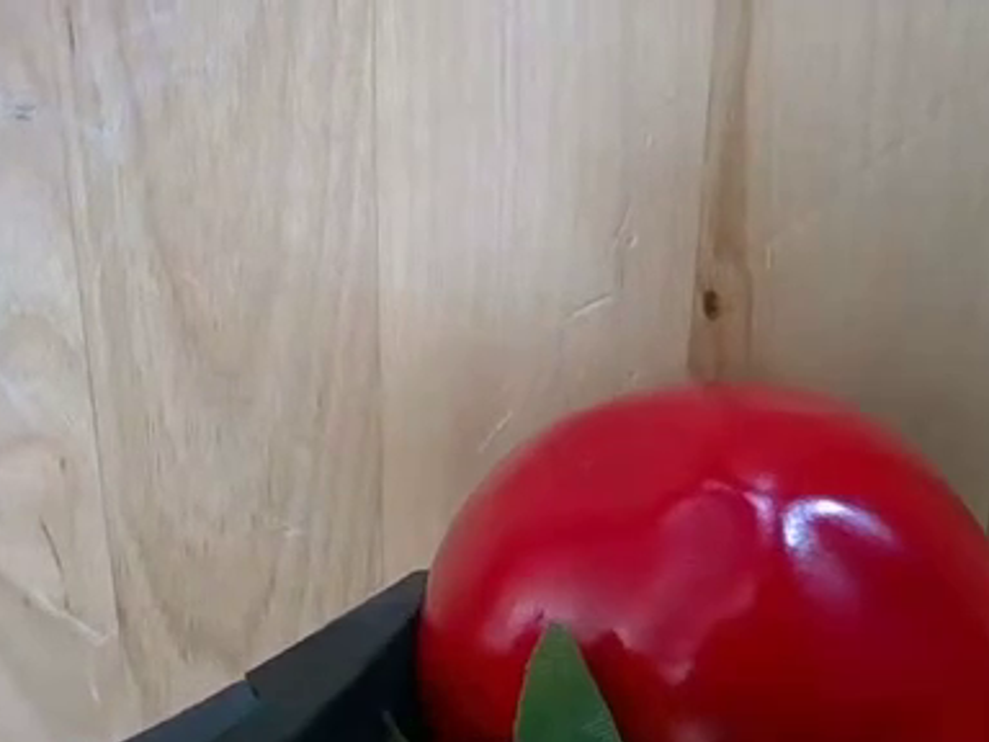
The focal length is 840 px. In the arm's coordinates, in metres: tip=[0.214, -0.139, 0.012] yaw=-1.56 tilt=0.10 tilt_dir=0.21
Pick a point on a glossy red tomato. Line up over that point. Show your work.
Glossy red tomato: pixel (730, 642)
Spot straight below the gripper: (697, 617)
Error right in the image ≈ 0.000 m
Error up in the image ≈ 0.014 m, ignoring height (the point only appears below the landing spot because of the viewpoint)
Image right, in the arm's axes = (cos(yaw), sin(yaw)) = (cos(-1.56), sin(-1.56)) = (0.011, -1.000)
Image up, in the arm's axes = (-sin(yaw), cos(yaw)) = (1.000, 0.011)
Move = error right × image right + error up × image up = 0.000 × (0.011, -1.000) + 0.014 × (1.000, 0.011) = (0.014, 0.000) m
Goal = tip + move = (0.214, -0.139) + (0.014, 0.000) = (0.228, -0.139) m
Distance to move = √(0.014² + 0.000²) = 0.014 m
Lined up before moving (within 0.02 m)? 0.014 < 0.02, so yes
